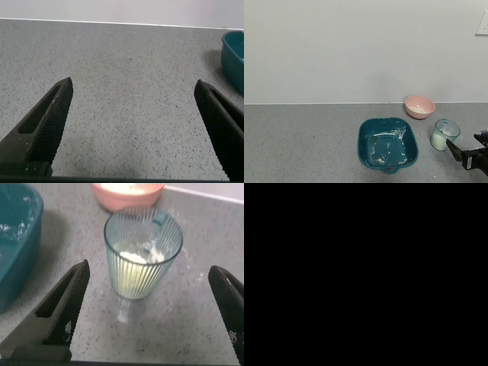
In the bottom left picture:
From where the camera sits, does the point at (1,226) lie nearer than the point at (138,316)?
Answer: no
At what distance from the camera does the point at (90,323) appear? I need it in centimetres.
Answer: I'd estimate 22.9 centimetres.
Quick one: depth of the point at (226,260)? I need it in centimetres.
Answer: 30.0 centimetres, roughly.
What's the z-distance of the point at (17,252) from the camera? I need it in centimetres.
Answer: Approximately 18.0 centimetres.
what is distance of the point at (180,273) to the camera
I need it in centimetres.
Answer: Depth: 27.9 centimetres.
